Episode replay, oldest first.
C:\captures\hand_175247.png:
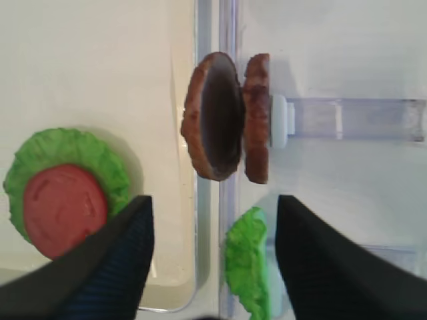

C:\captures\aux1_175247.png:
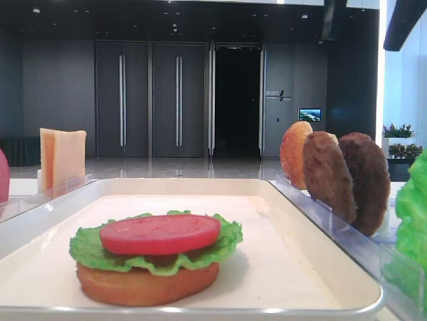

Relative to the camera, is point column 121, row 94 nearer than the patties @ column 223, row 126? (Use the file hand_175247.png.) no
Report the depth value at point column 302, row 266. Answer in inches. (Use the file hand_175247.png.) 4 in
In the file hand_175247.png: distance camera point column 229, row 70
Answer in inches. 9 in
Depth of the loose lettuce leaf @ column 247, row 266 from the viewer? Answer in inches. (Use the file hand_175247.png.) 11 in
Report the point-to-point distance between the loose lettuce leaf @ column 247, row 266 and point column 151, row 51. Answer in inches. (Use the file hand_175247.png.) 8 in
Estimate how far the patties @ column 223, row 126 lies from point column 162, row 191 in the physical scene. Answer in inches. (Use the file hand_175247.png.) 4 in
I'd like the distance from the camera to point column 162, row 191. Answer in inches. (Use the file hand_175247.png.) 12 in
